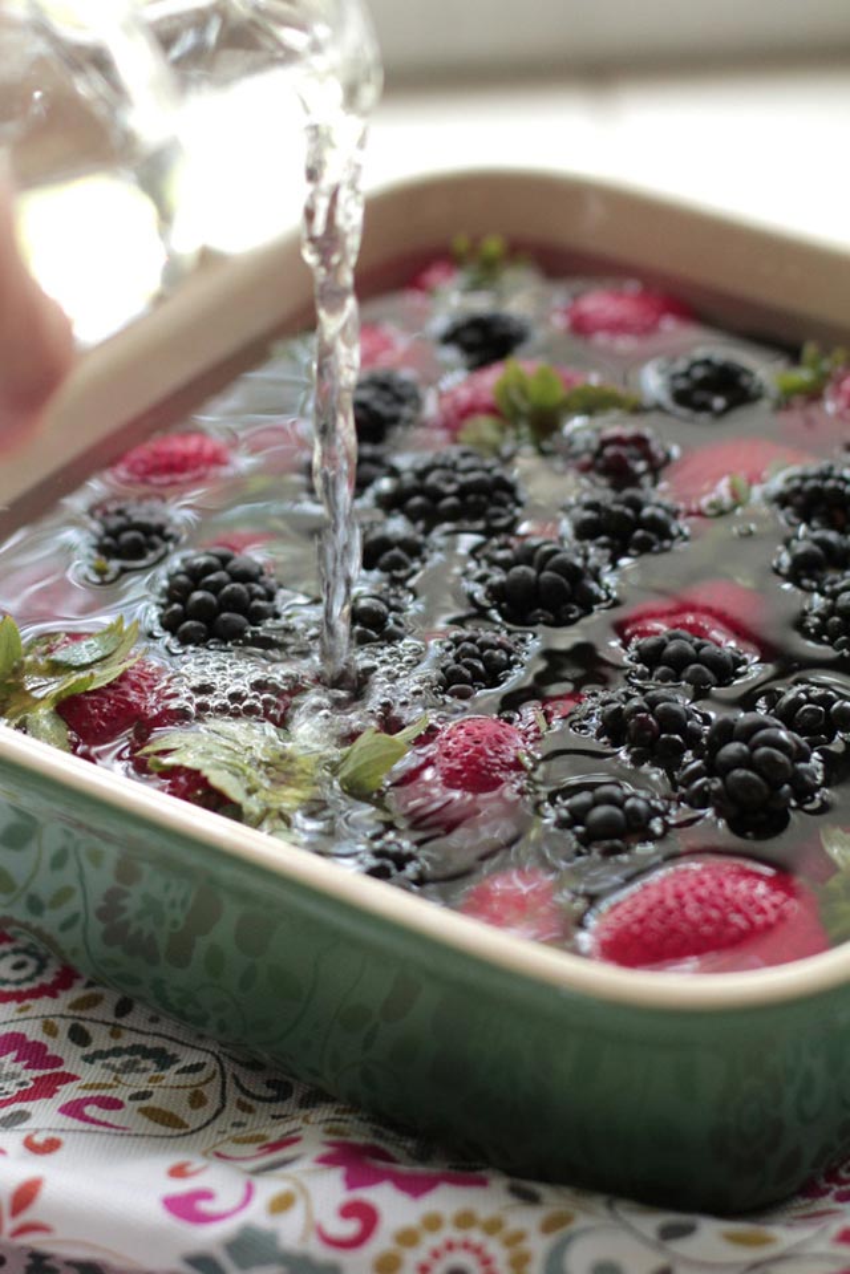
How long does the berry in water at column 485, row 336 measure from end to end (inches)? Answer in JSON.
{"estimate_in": 0.8}

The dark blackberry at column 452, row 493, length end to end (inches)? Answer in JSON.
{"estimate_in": 1.1}

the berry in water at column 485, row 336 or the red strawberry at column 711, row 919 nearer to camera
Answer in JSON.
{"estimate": "red strawberry"}

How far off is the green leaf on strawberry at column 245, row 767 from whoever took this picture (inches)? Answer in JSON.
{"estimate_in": 17.7}

